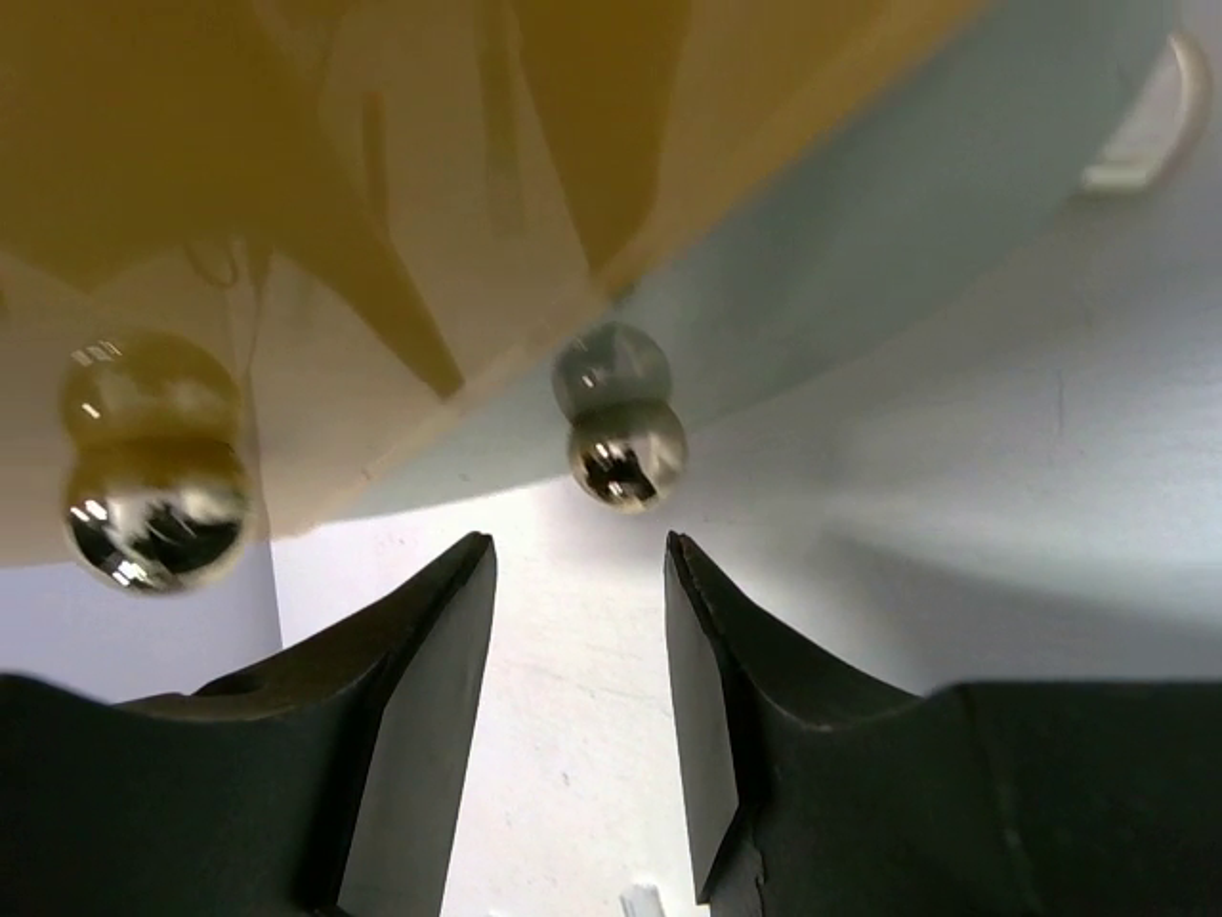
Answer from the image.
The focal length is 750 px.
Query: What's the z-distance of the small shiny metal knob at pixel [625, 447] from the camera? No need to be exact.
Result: 14 cm
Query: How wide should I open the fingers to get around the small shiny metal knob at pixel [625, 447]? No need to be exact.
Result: 2 cm
